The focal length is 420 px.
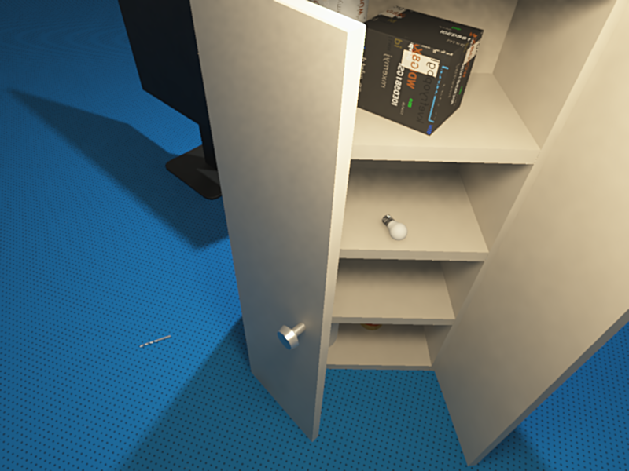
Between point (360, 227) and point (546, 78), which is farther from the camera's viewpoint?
point (360, 227)

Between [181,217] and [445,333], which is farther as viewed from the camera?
[181,217]

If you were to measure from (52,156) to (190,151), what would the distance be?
393 mm

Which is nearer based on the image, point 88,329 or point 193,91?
point 88,329

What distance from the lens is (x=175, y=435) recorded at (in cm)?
70.4

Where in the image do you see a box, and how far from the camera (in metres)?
[415,67], 0.412 metres

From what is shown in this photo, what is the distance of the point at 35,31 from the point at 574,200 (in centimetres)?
219.0

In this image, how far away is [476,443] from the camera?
0.65 m

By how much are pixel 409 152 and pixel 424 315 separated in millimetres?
325

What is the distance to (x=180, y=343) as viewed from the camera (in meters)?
0.82

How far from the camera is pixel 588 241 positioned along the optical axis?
392 mm

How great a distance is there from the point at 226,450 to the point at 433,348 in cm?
39.9

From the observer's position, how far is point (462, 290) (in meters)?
0.64

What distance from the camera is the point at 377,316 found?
66.7 centimetres

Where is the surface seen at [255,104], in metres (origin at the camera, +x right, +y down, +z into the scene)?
(-0.045, -0.102, 0.325)

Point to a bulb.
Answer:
(395, 228)

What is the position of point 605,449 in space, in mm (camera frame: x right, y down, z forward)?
(490, 361, 711)

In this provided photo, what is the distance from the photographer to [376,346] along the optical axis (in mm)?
809

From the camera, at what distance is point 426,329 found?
82.2cm
